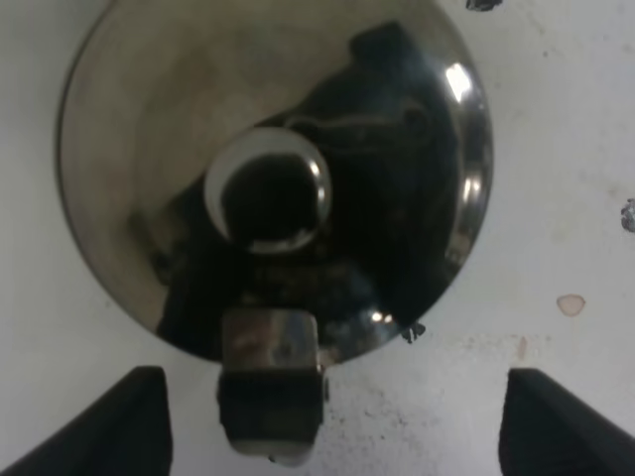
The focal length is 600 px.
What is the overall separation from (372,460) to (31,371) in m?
0.121

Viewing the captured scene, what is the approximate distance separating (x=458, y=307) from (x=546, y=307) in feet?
0.103

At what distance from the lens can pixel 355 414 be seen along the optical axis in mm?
211

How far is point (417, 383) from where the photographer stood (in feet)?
0.685

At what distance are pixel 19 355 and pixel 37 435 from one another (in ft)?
0.095

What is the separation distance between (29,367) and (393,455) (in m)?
0.128

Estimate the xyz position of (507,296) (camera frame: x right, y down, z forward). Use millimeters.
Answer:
(66, 20, 209)

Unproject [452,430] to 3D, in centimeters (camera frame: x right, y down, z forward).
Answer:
(4.8, 6.7, 21.1)

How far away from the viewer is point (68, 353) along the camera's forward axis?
20.6cm

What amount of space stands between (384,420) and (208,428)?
0.061 metres

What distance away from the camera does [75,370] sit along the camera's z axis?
20.6cm

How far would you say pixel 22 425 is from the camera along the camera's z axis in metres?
0.209

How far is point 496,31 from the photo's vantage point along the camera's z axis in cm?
19.6

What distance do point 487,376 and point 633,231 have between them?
2.73 inches

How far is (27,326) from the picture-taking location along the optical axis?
20.5cm

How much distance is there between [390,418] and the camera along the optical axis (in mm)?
210

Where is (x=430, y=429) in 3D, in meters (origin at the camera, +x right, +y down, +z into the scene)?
(0.040, 0.067, 0.211)

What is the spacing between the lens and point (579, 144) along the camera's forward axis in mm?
204
